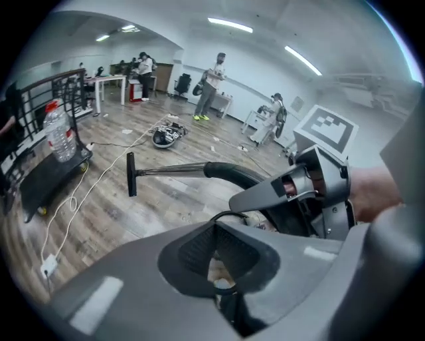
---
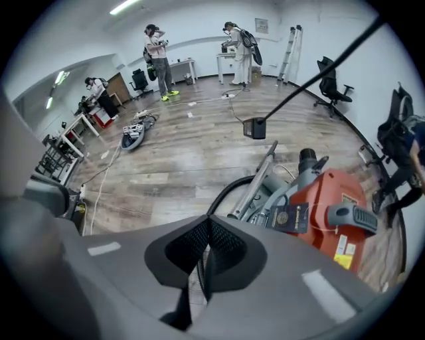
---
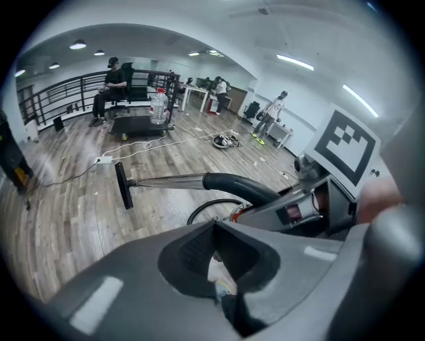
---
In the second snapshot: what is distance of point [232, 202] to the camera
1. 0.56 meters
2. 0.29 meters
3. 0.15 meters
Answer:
1
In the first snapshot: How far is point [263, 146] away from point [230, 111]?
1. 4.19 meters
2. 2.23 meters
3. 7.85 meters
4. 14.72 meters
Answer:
2
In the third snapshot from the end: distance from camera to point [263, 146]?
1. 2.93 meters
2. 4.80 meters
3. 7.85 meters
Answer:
1
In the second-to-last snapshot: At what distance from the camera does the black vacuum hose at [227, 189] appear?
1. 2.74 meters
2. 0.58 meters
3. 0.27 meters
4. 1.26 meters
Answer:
2
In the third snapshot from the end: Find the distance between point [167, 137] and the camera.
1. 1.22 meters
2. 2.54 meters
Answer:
1
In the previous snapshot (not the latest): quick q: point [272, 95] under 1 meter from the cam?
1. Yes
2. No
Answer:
2
